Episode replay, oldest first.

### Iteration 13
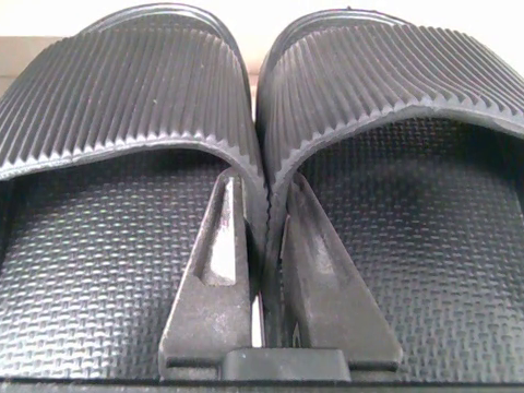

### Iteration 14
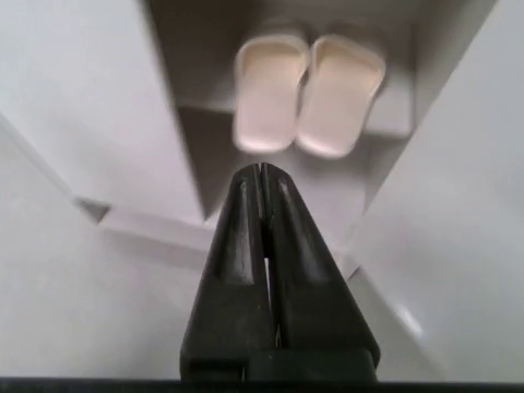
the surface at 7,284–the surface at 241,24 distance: 71.9 cm
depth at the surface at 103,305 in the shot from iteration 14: 70.5 cm
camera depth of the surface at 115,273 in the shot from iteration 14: 72.9 cm
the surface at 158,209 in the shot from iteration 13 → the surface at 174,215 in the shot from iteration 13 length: 0.7 cm
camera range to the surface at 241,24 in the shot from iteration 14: 50.5 cm
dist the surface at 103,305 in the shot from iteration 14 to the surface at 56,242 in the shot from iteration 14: 20.1 cm
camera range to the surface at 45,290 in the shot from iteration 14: 72.2 cm
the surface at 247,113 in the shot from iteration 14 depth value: 44.3 cm
